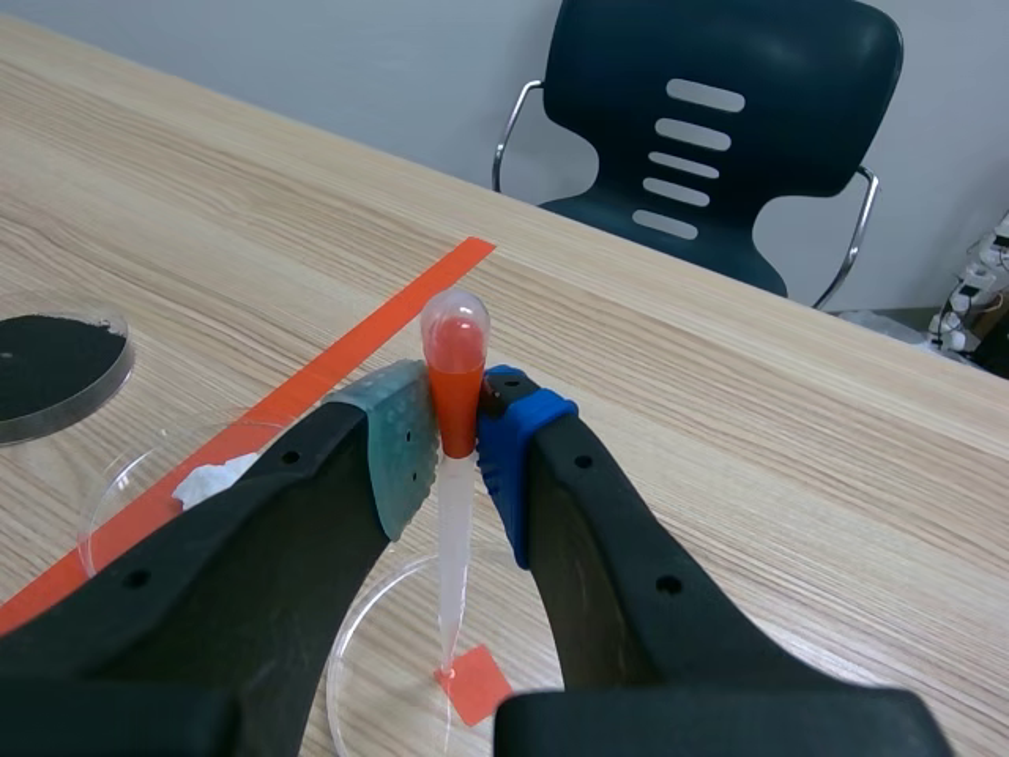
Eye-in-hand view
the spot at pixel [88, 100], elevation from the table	0.0 centimeters
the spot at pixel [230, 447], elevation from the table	0.0 centimeters
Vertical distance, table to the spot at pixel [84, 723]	16.4 centimeters
